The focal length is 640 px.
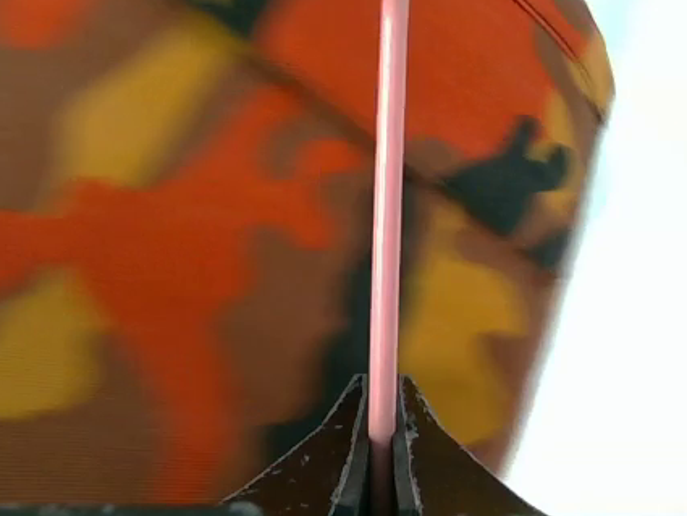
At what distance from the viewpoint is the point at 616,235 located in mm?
510

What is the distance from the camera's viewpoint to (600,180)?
548mm

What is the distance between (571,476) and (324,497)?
0.443 meters

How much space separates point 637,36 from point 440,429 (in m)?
0.583

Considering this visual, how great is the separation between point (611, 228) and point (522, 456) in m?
0.206

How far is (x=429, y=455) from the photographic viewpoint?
0.093 metres

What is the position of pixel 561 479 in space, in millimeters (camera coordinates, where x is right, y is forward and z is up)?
(169, 467, -172)

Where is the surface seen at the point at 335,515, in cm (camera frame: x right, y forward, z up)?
(-0.1, 7.1, -3.0)

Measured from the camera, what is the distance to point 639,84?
55.0 centimetres

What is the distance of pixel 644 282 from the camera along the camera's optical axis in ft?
1.540

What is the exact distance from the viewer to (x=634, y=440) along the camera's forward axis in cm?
42.6

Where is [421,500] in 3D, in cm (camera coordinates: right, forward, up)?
(1.0, 7.6, -3.0)

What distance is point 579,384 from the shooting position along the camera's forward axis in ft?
1.598

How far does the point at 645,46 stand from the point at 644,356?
0.957 feet

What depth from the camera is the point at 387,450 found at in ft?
0.324

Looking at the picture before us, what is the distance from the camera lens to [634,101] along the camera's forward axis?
21.57 inches

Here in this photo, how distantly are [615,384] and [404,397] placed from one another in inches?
15.39
